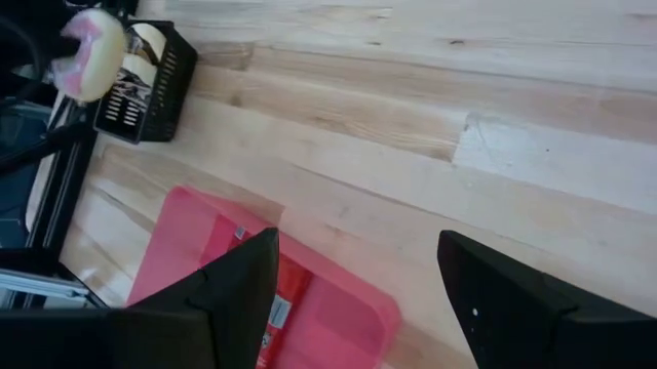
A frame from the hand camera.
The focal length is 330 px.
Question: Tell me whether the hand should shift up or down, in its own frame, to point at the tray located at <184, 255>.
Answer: Go down.

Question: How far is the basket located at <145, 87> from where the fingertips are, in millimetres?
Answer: Something like 441 millimetres.

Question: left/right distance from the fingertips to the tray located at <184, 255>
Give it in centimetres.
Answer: 17.7 centimetres to the left or so.

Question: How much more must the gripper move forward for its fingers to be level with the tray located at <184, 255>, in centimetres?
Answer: Around 23.2 centimetres to go.

